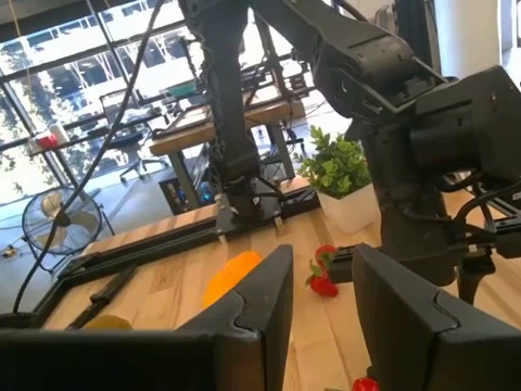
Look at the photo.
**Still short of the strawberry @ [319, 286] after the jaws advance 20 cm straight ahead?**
yes

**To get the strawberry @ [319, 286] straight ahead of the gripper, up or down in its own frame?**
down

